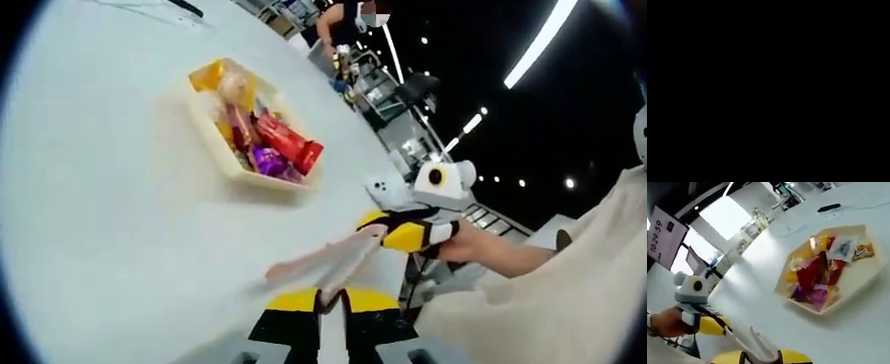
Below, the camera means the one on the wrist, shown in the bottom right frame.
Along the optical axis, what's the offset from the point at <839, 257> to the point at <670, 277>? Measure in centimeters.
343.1
Along the optical axis, what's the offset from the point at <786, 245> to the point at <726, 248>? Measure in centimeters.
429.9
Along the optical axis, what's the offset from the point at <848, 211> to the point at <849, 195>? Measure in centimeters.
9.5
Let me know the depth of the point at <800, 182>. Measure in centimeters.
154.0
If you measured straight from the point at <839, 257> to the point at <849, 195> with a ruler, what would you get? Measure in centimeters.
47.2
In three-dimensional space, how far apart are the point at <848, 211> and the point at <670, 277>? Measure in centimeters.
490.4
